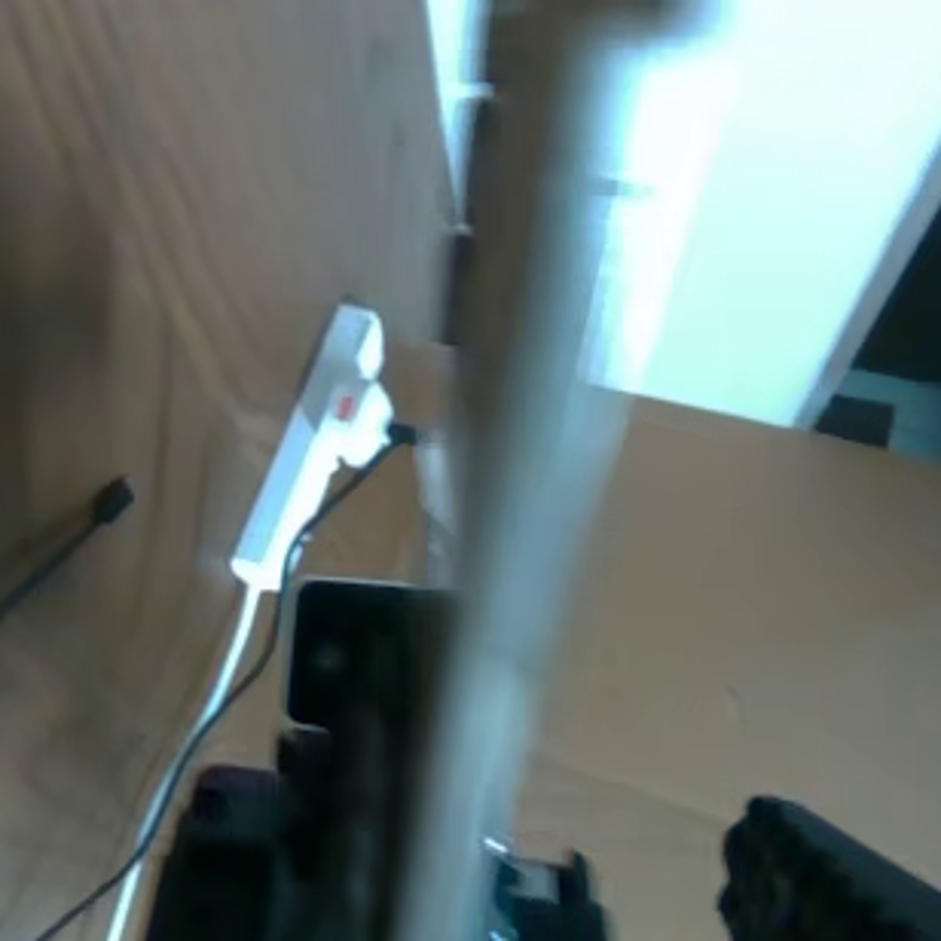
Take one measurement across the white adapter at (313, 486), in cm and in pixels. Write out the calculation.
Real span ≈ 20.6 cm
Opposite edges: (272, 590), (380, 324)
Span in the image = √((380 − 272)² + (590 − 324)²) = 287 px
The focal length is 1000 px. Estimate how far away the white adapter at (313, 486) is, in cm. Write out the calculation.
Distance = focal length × real span / span in the image = 1000 × 20.6 / 287 = 71.8 cm
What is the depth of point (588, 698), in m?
1.050
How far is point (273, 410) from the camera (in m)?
0.650
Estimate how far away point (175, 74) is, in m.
0.432
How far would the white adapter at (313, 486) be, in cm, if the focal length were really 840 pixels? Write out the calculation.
Distance = focal length × real span / span in the image = 840 × 20.6 / 287 = 60.3 cm
